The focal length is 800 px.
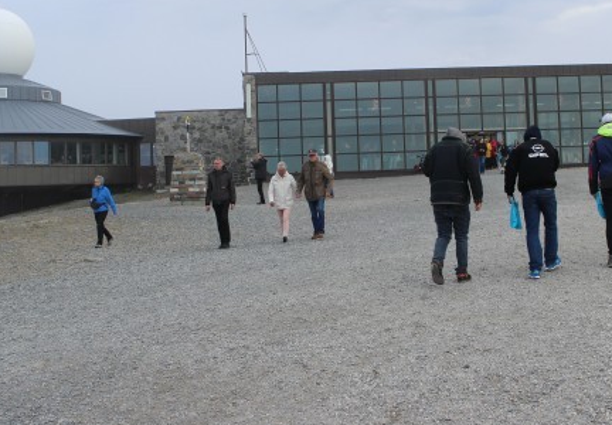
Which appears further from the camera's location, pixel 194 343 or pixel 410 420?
pixel 194 343

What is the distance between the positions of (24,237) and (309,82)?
2335 centimetres

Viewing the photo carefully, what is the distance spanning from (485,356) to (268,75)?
35.6 m

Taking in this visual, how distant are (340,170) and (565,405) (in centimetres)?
3632

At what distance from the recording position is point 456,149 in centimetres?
946

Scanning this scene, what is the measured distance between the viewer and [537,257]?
9.35 m

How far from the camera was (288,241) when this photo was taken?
16.1 metres

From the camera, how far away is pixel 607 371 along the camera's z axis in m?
5.80

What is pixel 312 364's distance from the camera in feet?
21.8

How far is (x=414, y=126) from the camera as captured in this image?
4114 cm

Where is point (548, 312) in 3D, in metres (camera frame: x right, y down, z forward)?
(2.32, 0.95, 7.65)

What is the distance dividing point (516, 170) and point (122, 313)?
5008 mm

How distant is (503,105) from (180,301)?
33728 mm

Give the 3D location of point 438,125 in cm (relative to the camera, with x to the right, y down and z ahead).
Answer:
(686, -451, 4110)

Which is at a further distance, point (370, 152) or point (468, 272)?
point (370, 152)

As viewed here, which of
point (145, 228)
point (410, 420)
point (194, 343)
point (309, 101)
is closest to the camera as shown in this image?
point (410, 420)

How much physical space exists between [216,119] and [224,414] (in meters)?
38.5

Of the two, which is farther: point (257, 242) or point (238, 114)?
point (238, 114)

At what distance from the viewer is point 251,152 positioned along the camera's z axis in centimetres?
4074

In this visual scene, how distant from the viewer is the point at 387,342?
7.11m

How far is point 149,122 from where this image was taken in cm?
4856

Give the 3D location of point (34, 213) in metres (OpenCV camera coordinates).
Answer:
(-11.86, 0.01, 35.51)

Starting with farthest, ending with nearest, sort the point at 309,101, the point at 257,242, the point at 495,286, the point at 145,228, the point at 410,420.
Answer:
the point at 309,101 > the point at 145,228 > the point at 257,242 > the point at 495,286 > the point at 410,420
